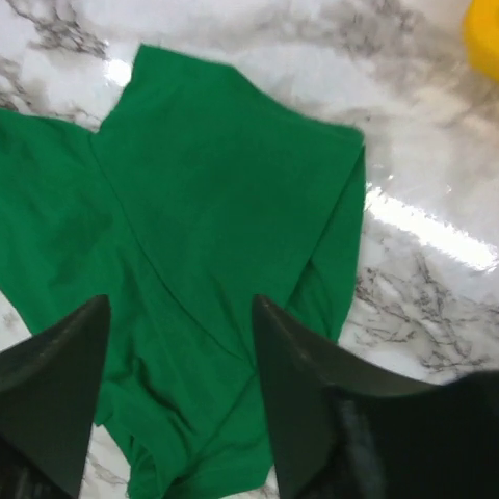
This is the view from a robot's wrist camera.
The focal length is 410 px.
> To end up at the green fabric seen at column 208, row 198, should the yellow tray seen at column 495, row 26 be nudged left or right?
left
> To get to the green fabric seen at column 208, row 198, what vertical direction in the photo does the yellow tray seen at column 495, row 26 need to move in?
down
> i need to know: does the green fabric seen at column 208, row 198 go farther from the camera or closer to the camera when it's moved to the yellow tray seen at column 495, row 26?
closer
